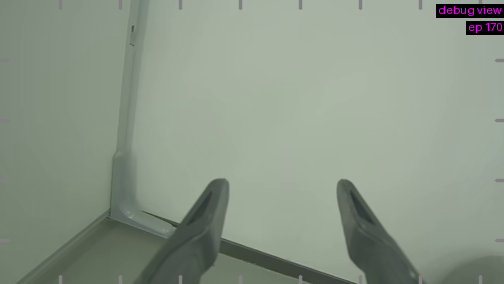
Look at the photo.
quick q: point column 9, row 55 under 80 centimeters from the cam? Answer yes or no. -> yes
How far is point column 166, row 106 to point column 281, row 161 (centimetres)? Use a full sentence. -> The distance of point column 166, row 106 from point column 281, row 161 is about 28.2 centimeters.
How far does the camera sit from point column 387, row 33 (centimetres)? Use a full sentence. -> The distance from the camera to point column 387, row 33 is 49.8 centimeters.
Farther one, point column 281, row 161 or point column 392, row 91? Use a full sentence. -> Of point column 281, row 161 and point column 392, row 91, the one with the larger depth is point column 281, row 161.
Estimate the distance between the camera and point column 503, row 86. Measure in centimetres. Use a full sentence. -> Looking through the camera, point column 503, row 86 is about 47.6 centimeters away.
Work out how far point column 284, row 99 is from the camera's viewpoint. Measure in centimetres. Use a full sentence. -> From where the picture was taken, point column 284, row 99 is about 57.4 centimeters away.
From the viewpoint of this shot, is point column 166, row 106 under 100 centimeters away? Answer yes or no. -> yes
